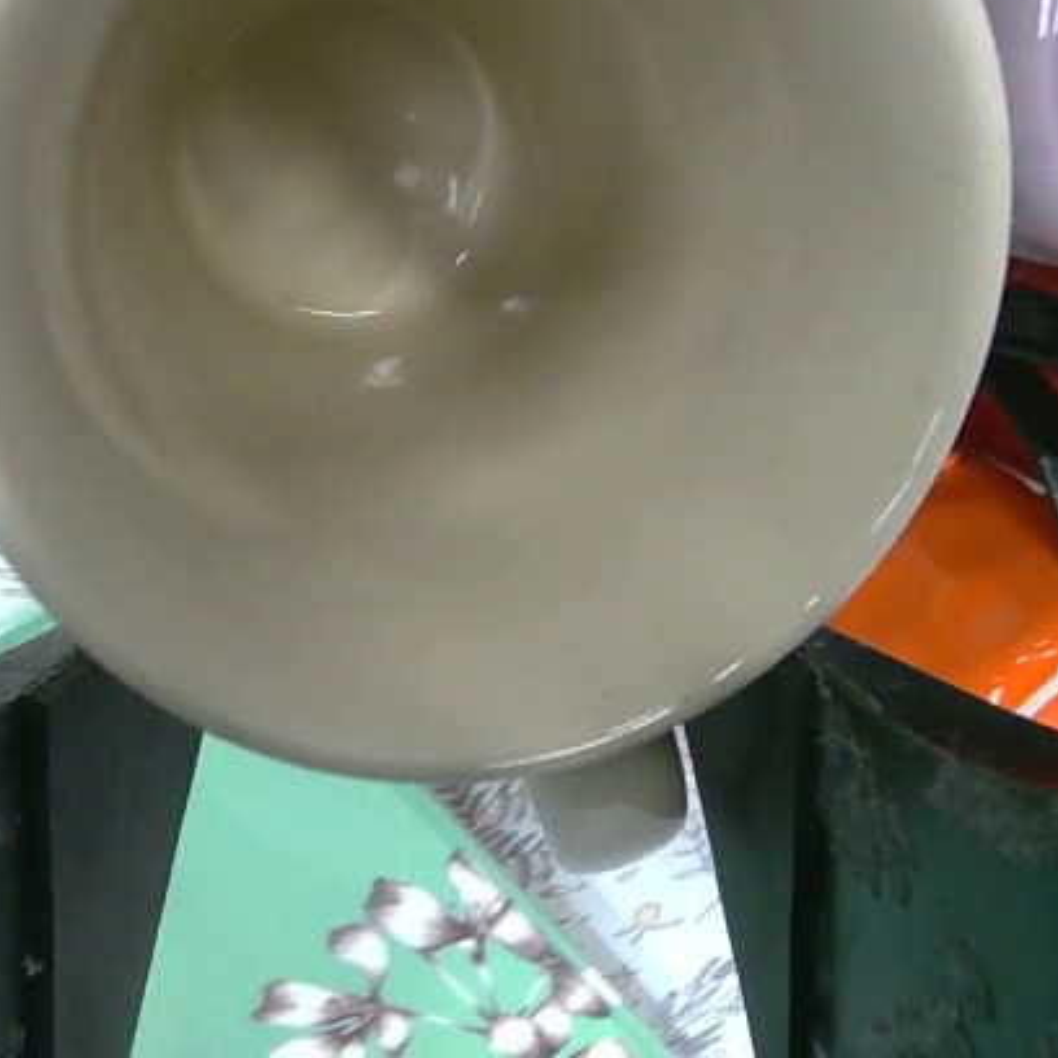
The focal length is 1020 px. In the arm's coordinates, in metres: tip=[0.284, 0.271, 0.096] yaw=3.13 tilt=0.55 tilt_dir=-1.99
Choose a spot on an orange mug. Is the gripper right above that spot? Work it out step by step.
Orange mug: pixel (1015, 592)
Where the gripper would land: (347, 399)
Offset right in the picture ≈ 0.121 m
Offset up in the picture ≈ -0.028 m
Picture right, in the arm's axes = (cos(yaw), sin(yaw)) = (cos(3.13), sin(3.13)) = (-1.000, 0.012)
Picture up, in the arm's axes = (-sin(yaw), cos(yaw)) = (-0.012, -1.000)
Move = offset right × picture right + offset up × picture up = 0.121 × (-1.000, 0.012) + (-0.028) × (-0.012, -1.000) = (-0.121, 0.029) m
Target = tip + move = (0.284, 0.271) + (-0.121, 0.029) = (0.163, 0.300) m
Length of the move = √((-0.121)² + 0.029²) = 0.124 m
Lined up (within 0.02 m)? 0.124 ≥ 0.02, so no
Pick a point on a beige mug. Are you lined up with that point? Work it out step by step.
Beige mug: pixel (455, 226)
Where the gripper would land: (347, 399)
Offset right in the picture ≈ 0.009 m
Offset up in the picture ≈ 0.048 m
Picture right, in the arm's axes = (cos(yaw), sin(yaw)) = (cos(3.13), sin(3.13)) = (-1.000, 0.012)
Picture up, in the arm's axes = (-sin(yaw), cos(yaw)) = (-0.012, -1.000)
Move = offset right × picture right + offset up × picture up = 0.009 × (-1.000, 0.012) + 0.048 × (-0.012, -1.000) = (-0.010, -0.048) m
Target = tip + move = (0.284, 0.271) + (-0.010, -0.048) = (0.274, 0.223) m
Length of the move = √((-0.010)² + (-0.048)²) = 0.049 m
Lined up (within 0.02 m)? 0.049 ≥ 0.02, so no
